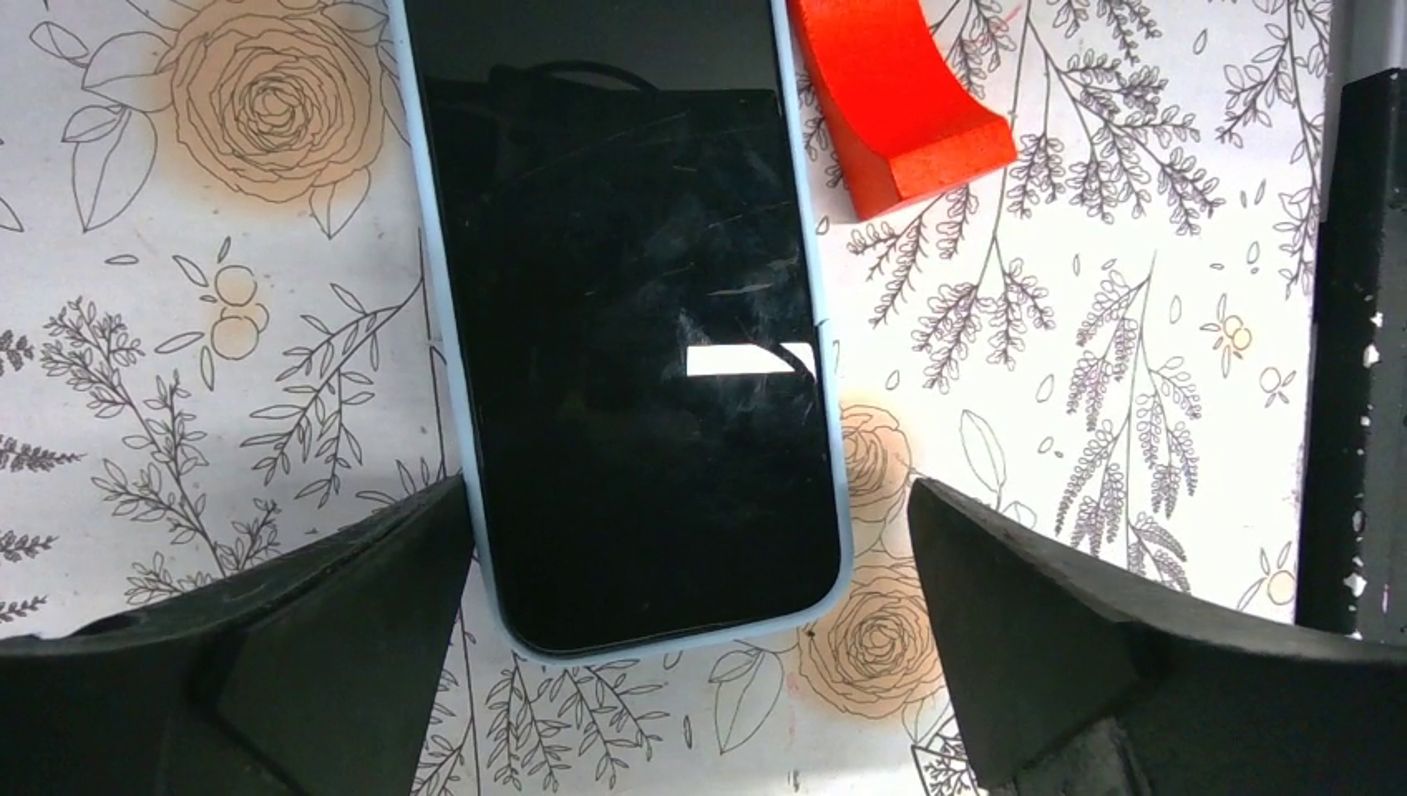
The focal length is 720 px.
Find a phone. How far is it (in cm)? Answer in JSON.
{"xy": [637, 332], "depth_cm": 14.2}
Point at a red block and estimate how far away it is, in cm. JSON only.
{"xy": [888, 100], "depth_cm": 14.2}
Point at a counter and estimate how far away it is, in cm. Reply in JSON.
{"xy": [1077, 415], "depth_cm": 16.6}
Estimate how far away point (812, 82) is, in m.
0.151
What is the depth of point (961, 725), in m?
0.120
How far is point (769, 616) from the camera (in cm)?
14.9
